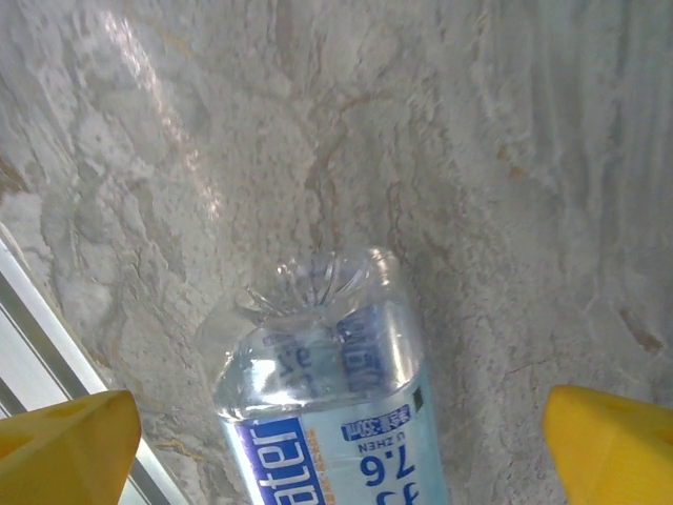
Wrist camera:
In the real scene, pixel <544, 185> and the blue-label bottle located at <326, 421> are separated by ten centimetres, point to point.
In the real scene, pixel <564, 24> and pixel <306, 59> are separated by seven centimetres, point to point.
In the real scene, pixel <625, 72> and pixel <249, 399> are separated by fourteen centimetres, point to point.
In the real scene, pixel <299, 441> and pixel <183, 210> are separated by eight centimetres, point to point.
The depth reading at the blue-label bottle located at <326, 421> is nine centimetres.
